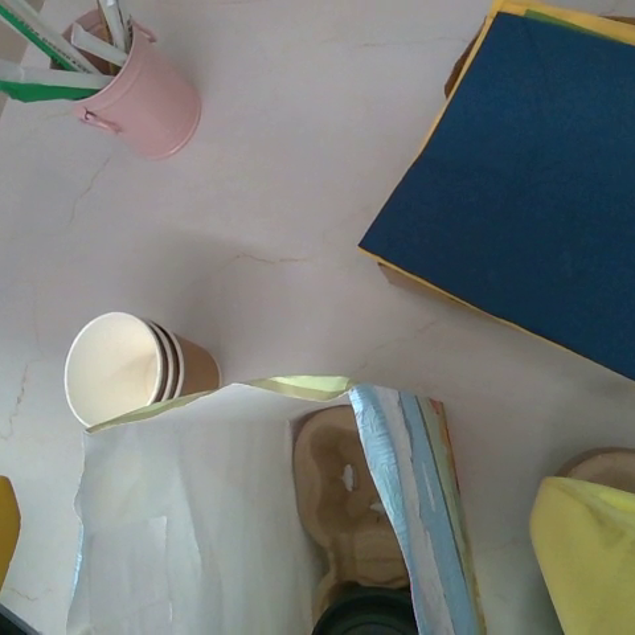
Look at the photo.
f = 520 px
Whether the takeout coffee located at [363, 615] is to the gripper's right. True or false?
true
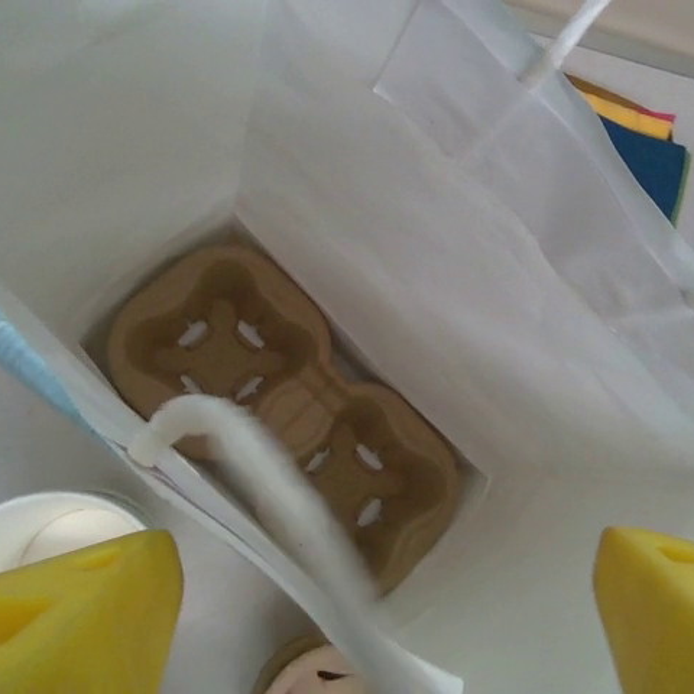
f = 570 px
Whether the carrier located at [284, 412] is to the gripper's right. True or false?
false
